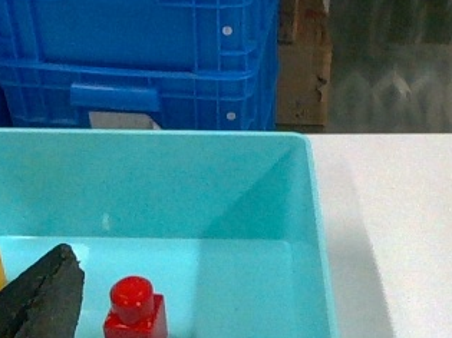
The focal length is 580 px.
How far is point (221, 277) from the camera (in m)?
0.441
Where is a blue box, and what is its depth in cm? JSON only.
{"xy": [211, 215], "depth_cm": 46.6}
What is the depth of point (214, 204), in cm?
46.1
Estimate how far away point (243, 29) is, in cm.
63.0
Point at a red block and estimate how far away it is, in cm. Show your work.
Pixel: (134, 324)
Edges: (106, 318), (165, 326)
Span in pixels = √((165 − 106)² + (326 − 318)²) = 60 px
Real span ≈ 3.8 cm
Depth = focal length × real span ÷ span in pixels = 580 × 3.8 ÷ 60 = 36.7 cm
